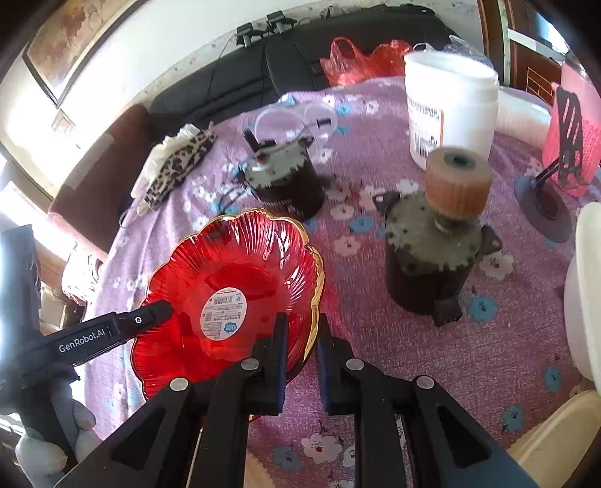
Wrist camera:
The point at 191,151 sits 34.0 cm from the camera.
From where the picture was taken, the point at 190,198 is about 29.5 cm away.
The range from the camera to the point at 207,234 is 18.7 cm.
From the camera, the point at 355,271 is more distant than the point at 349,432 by 5.3 cm.
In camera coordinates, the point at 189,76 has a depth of 90.5 cm.
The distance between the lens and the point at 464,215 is 8.1 cm.
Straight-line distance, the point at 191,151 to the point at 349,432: 43.1 cm.
